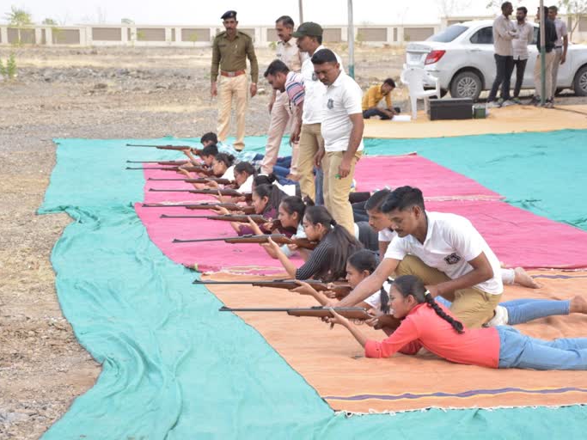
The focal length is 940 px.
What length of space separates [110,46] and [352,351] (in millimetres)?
53986

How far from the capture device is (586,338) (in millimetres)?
4926

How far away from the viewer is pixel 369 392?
432 cm

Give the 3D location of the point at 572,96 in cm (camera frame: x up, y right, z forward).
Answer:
(240, 544, 1829)

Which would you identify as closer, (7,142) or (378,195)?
(378,195)

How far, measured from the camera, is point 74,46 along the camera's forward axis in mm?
53716

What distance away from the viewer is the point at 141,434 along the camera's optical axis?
394 centimetres

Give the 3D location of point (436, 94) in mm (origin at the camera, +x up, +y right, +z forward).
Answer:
(2228, 2542, 16708)

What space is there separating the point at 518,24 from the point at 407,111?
101 inches

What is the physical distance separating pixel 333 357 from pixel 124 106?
16.3 meters

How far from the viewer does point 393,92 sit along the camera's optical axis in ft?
71.1

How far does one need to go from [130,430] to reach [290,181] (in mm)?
5896

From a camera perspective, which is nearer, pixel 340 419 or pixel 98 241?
pixel 340 419

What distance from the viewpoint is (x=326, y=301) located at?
551 cm

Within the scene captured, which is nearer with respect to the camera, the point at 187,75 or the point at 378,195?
the point at 378,195

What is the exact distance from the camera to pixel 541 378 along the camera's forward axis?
453 cm

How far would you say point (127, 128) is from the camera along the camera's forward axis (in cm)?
1629

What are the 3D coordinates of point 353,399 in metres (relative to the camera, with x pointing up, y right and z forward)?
(-0.81, 0.27, 4.24)

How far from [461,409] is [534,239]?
12.8 feet

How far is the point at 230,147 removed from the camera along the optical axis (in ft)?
38.6

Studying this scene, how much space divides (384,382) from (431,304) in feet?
1.59

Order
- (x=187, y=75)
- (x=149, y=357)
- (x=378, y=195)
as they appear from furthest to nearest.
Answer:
(x=187, y=75) > (x=378, y=195) > (x=149, y=357)

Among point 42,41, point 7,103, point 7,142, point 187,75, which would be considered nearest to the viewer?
point 7,142
